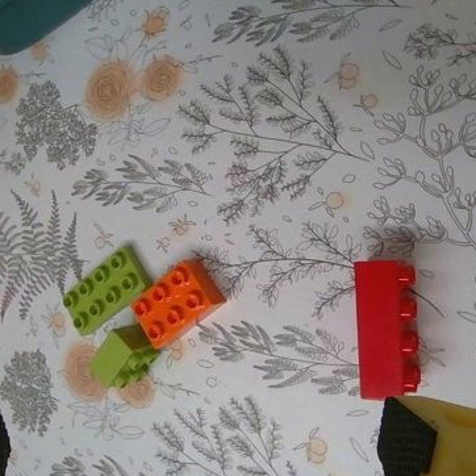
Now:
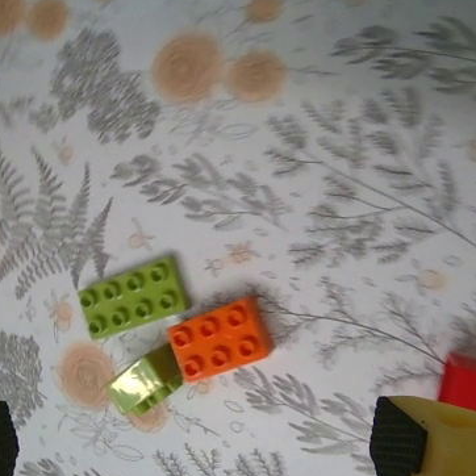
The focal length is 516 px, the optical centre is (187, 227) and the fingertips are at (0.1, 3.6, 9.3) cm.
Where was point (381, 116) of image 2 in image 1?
[263, 76]
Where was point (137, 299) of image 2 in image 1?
[106, 288]
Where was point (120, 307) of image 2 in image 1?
[95, 299]
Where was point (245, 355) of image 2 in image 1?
[192, 307]
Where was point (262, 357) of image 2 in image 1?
[210, 307]
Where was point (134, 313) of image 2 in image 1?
[106, 301]
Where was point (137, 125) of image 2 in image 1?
[83, 146]
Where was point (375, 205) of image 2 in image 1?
[276, 151]
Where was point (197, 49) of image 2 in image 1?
[114, 71]
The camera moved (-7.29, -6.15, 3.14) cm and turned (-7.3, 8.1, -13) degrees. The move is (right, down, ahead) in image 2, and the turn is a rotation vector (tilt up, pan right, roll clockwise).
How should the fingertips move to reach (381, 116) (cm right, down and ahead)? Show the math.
Same point in image 1: (263, 76)
Lens distortion: small
With the camera's turn undone = (263, 76) rotated by (7.3, -8.1, 13) degrees = (232, 19)
Parallax in x = 232 − 381 = -149 px
Pixels from centre = 232 − 187 = 45 px
Depth = (focal length × move right − pixels from centre × move ahead) ÷ parallax = (516 × (-7.29) − 45 × 3.14) ÷ (-149) = (-3761.64 − 141.3) ÷ (-149) = -3902.94 ÷ (-149) = 26.2 cm
Right of the camera = (x − centre x) × depth ÷ focal length = (381 − 187) × 26.2 ÷ 516 = 9.9 cm
Down from the camera = (y − centre y) × depth ÷ focal length = (116 − 227) × 26.2 ÷ 516 = -5.6 cm
Offset = (right, down, depth) − fingertips = (9.9, -5.6, 26.2) − (0.1, 3.6, 9.3) = (9.8, -9.2, 16.9) cm
If I closed now, would that point be between the fingertips? no
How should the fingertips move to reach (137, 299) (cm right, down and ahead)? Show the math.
Same point in image 1: (106, 288)
Lens distortion: small
With the camera's turn undone = (106, 288) rotated by (7.3, -8.1, 13) degrees = (26, 195)
Parallax in x = 26 − 137 = -111 px
Pixels from centre = 26 − 187 = -161 px
Depth = (focal length × move right − pixels from centre × move ahead) ÷ parallax = (516 × (-7.29) − (-161) × 3.14) ÷ (-111) = (-3761.64 − (-505.54)) ÷ (-111) = -3256.1 ÷ (-111) = 29.3 cm
Right of the camera = (x − centre x) × depth ÷ focal length = (137 − 187) × 29.3 ÷ 516 = -2.8 cm
Down from the camera = (y − centre y) × depth ÷ focal length = (299 − 227) × 29.3 ÷ 516 = 4.1 cm
Offset = (right, down, depth) − fingertips = (-2.8, 4.1, 29.3) − (0.1, 3.6, 9.3) = (-2.9, 0.5, 20.0) cm
If I closed now, would that point be between the fingertips? no
